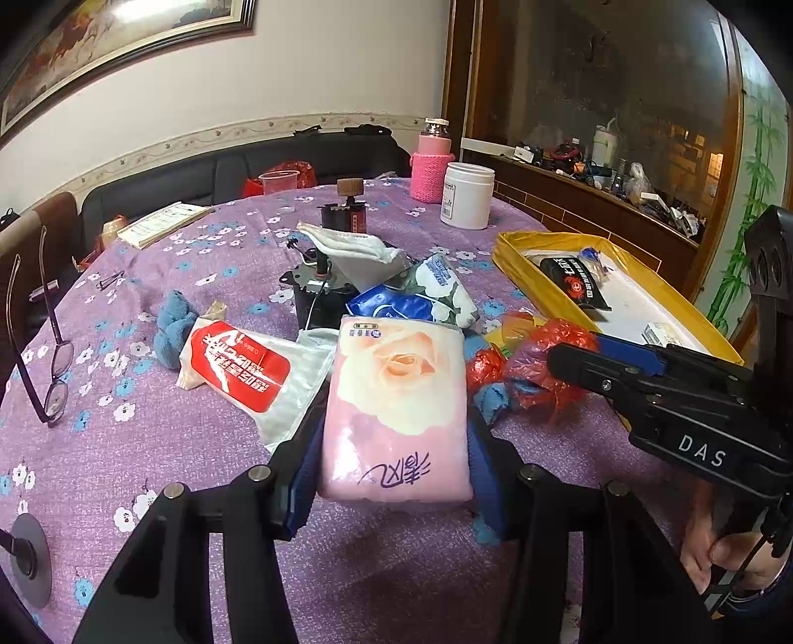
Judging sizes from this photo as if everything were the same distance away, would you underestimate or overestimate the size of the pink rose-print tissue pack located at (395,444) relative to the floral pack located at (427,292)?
overestimate
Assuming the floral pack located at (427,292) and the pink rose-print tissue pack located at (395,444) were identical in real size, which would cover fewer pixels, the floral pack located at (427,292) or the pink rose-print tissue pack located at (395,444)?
the floral pack
